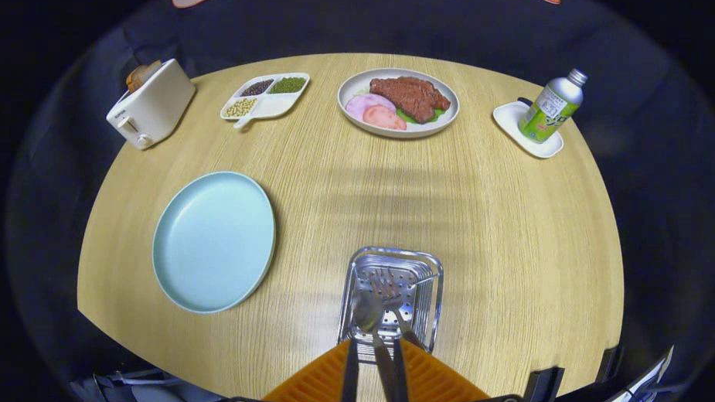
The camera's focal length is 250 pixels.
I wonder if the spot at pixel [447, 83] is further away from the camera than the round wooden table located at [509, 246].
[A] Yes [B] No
A
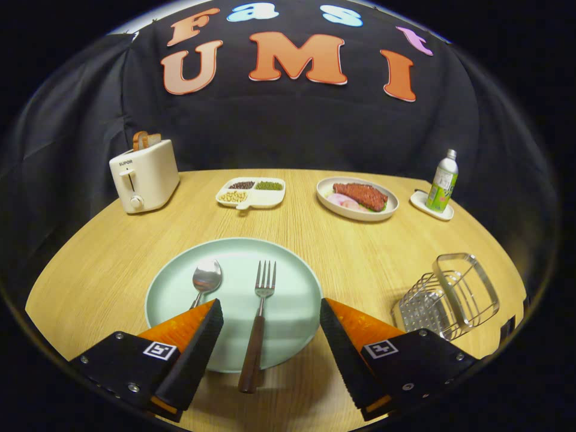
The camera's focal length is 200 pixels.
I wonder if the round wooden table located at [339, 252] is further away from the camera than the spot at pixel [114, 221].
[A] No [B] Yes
A
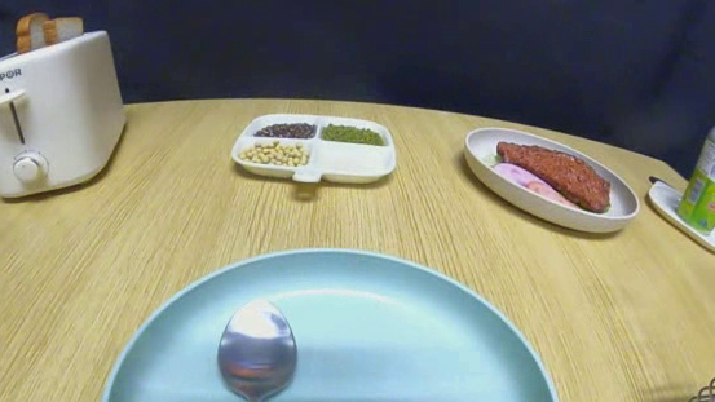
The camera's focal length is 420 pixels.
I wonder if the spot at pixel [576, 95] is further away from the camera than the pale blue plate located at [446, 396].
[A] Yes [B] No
A
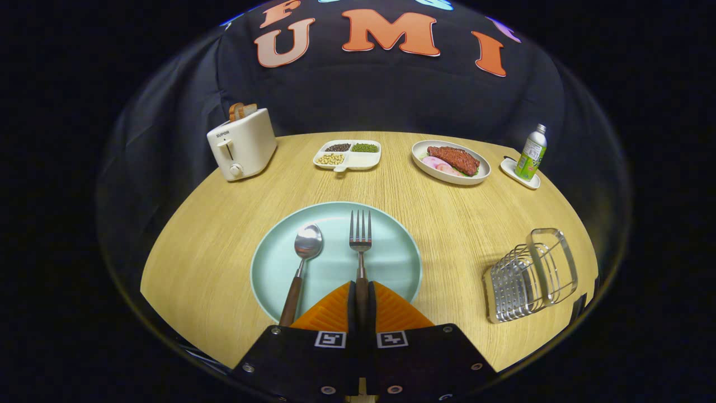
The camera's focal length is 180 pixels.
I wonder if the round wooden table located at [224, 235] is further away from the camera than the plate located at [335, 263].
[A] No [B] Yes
B
